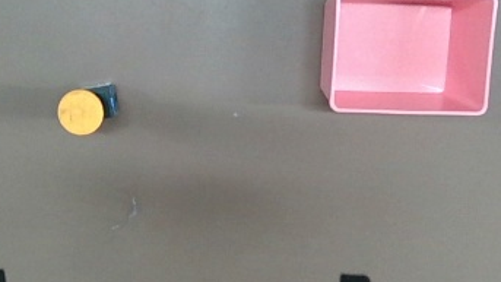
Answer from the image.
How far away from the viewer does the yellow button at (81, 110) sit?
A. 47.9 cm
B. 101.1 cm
A.
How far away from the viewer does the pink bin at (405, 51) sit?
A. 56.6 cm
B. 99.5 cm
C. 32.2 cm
A.
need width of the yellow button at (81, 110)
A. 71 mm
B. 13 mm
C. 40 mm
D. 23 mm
C.
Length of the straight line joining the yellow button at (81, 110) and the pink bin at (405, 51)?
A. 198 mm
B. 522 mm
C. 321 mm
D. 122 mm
C.
